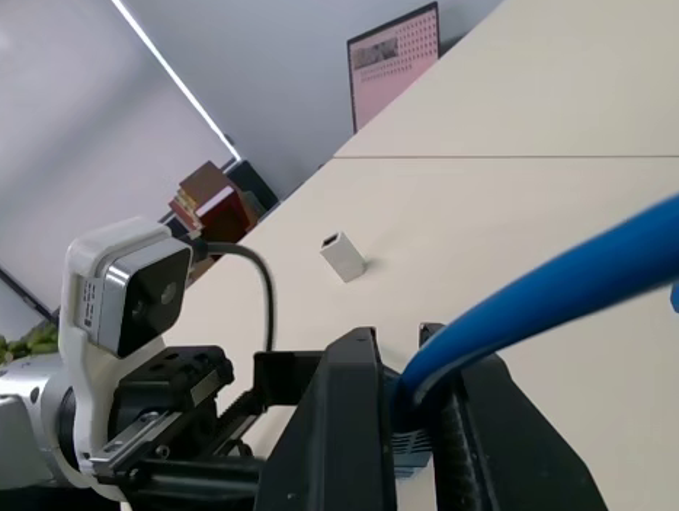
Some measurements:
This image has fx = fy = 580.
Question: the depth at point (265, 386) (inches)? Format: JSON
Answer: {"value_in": 11.4}

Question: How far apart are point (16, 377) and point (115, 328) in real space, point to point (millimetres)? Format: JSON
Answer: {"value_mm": 90}

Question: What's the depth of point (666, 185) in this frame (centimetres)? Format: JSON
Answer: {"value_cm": 31.1}

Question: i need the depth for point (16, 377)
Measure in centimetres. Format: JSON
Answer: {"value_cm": 26.2}

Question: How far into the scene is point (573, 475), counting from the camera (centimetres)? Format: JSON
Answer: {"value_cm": 6.1}

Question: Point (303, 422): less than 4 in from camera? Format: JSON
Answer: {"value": true}

